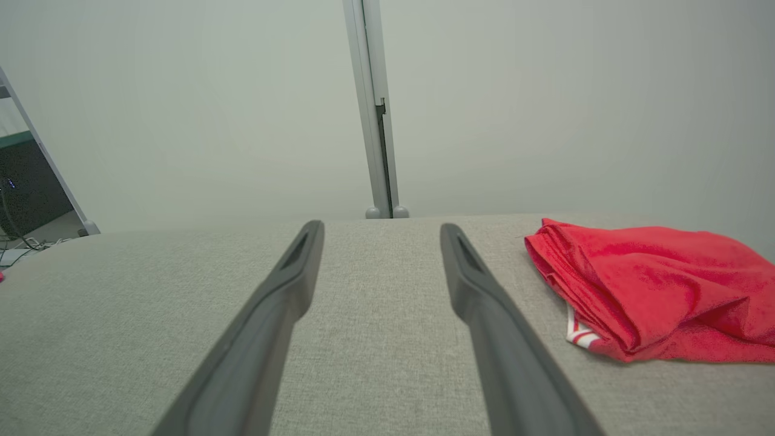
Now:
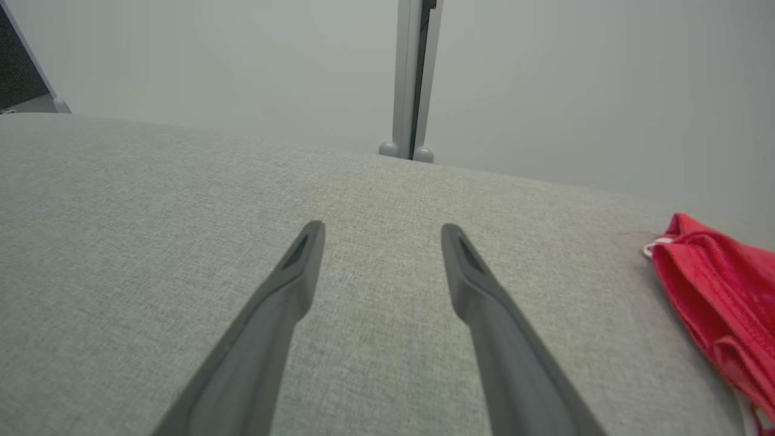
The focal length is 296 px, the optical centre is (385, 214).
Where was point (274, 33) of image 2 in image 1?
[273, 145]
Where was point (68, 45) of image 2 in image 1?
[101, 176]
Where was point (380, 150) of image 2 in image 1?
[366, 215]
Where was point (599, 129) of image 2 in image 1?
[521, 169]
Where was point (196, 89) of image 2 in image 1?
[213, 195]
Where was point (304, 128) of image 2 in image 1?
[303, 209]
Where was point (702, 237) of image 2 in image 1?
[546, 228]
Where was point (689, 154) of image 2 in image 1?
[591, 173]
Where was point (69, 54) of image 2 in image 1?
[101, 183]
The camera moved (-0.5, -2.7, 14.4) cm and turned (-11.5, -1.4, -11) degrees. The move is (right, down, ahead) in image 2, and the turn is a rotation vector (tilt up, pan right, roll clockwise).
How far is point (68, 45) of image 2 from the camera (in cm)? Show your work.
In image 1: (101, 176)
Lens distortion: too large to triangulate
Depth ≈ 66.2 cm
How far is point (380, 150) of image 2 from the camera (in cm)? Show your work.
In image 1: (366, 215)
Lens distortion: small
Corrected for the turn = (366, 215) rotated by (11.5, 1.4, 11) degrees = (379, 152)
Parallax in y = 152 - 150 = 2 px, too small to triangulate
Depth ≈ 60.0 cm
